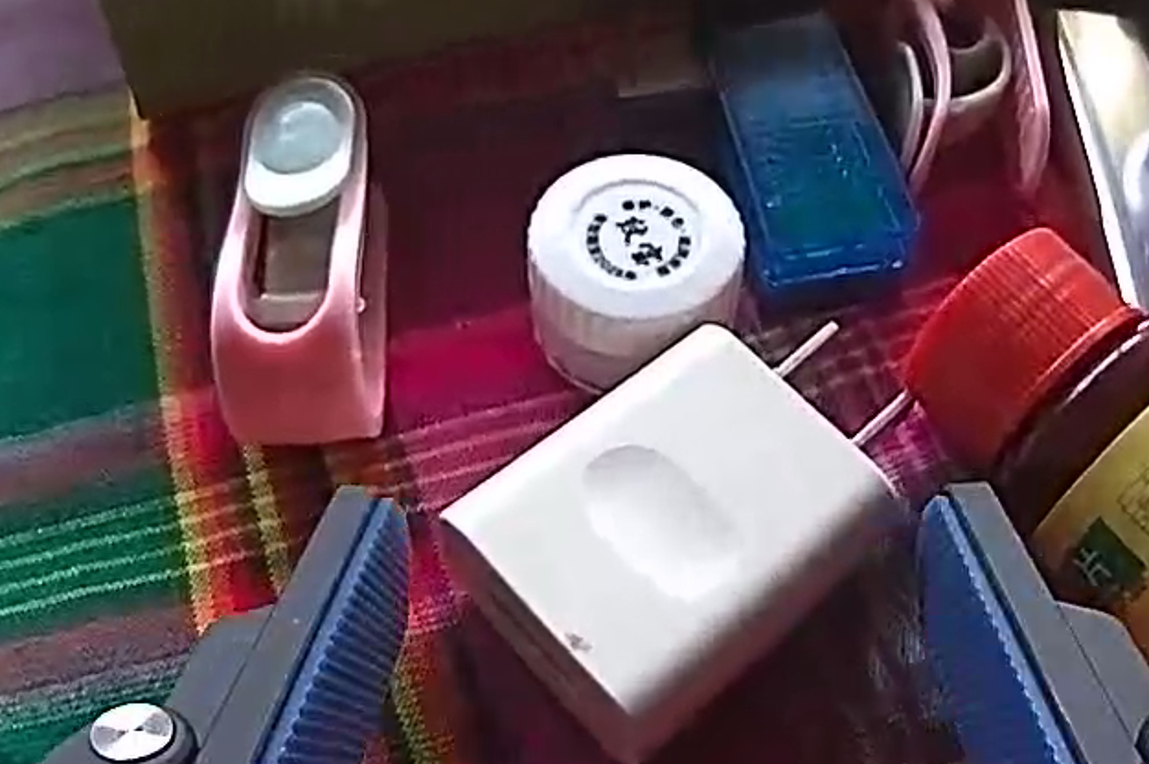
Suppose someone mistakenly exchanged the positions of the pink clip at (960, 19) and the white cap at (635, 241). Would the white cap at (635, 241) end up on the left or right of the pink clip from this camera's view?
right

Suppose the image is mirrored top-to-bottom; is the red cap at (1023, 325) then positioned higher in it than the pink clip?
yes

Suppose the arm on whichever side of the frame is closer handles the red cap at (1023, 325). Is that the left-side arm?
no

Approaching the pink clip to sweep it apart from the white cap at (635, 241): come at it from the left or right, in camera terms?
left

